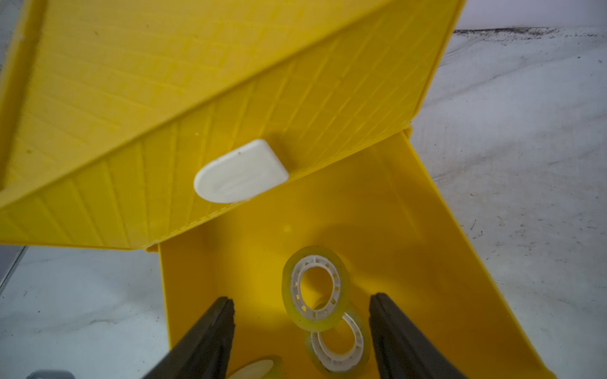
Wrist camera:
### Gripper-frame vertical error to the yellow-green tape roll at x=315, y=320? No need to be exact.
down: 2in

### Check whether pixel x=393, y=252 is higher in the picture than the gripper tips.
yes

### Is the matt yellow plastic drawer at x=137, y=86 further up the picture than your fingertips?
yes

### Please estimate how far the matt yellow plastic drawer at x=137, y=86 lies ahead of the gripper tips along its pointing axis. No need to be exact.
1in

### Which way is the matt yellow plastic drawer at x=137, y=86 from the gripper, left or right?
left

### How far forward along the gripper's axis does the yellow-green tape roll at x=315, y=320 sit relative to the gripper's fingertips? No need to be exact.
1in

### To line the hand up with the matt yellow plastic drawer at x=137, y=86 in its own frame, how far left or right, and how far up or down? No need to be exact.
left: 2in, then up: 3in

